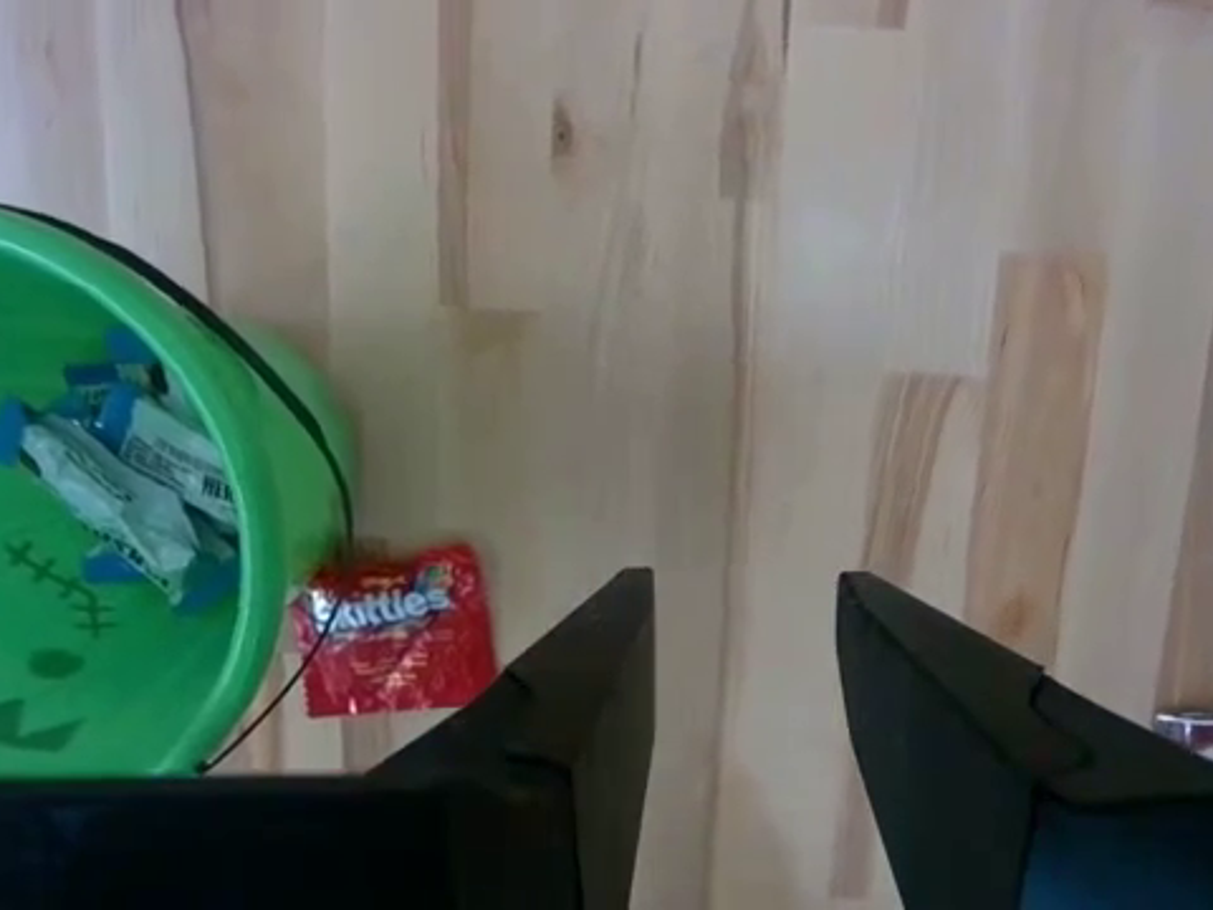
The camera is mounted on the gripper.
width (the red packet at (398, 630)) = 8.1 cm
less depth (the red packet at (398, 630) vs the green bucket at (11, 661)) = The green bucket
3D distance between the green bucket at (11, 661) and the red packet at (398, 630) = 12.6 cm
